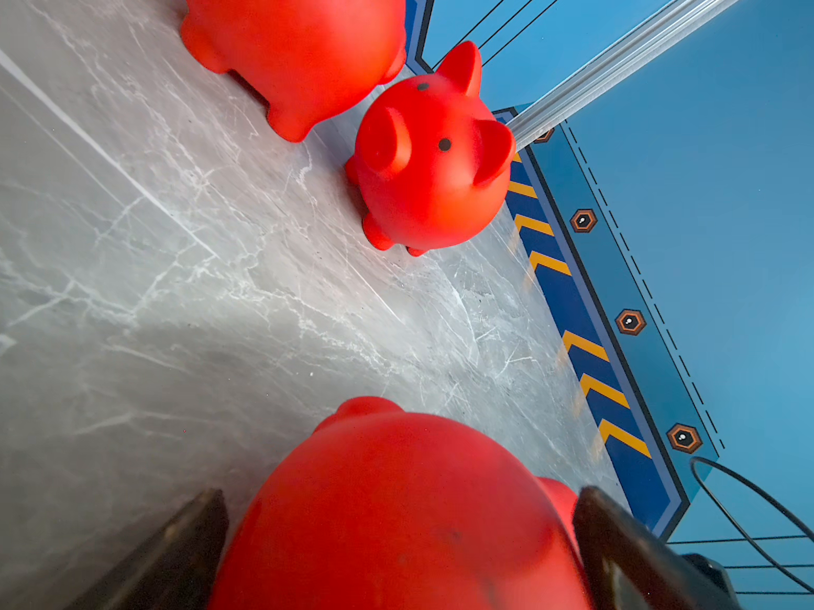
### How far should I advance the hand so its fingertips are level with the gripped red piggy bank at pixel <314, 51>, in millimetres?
142 millimetres

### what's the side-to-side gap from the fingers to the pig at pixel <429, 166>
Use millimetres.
right by 15 millimetres

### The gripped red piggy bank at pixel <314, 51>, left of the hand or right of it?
left

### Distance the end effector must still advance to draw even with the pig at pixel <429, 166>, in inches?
5.8 inches

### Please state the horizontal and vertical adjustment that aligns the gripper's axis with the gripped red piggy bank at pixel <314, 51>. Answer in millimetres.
left by 42 millimetres, up by 115 millimetres

